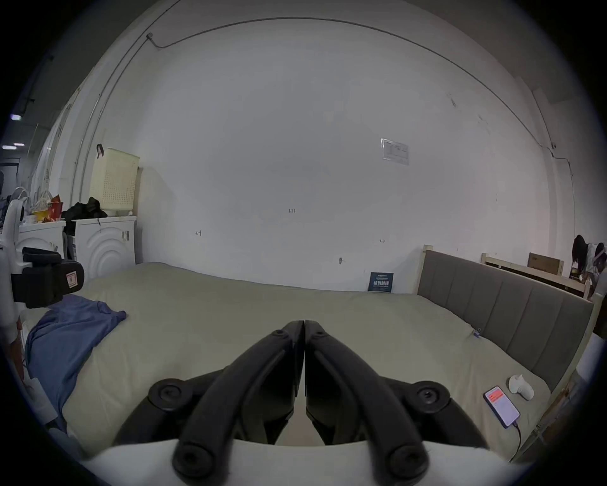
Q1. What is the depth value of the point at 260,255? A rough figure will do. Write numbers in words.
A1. one hundred twelve centimetres

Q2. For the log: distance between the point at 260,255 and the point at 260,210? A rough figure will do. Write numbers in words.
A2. twenty-eight centimetres

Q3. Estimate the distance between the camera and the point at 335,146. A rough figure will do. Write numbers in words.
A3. one hundred five centimetres

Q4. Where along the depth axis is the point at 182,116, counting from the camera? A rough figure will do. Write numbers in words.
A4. ninety-nine centimetres

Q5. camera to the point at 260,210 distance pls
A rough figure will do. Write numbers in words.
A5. one hundred nine centimetres

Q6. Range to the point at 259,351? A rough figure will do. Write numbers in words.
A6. seven centimetres

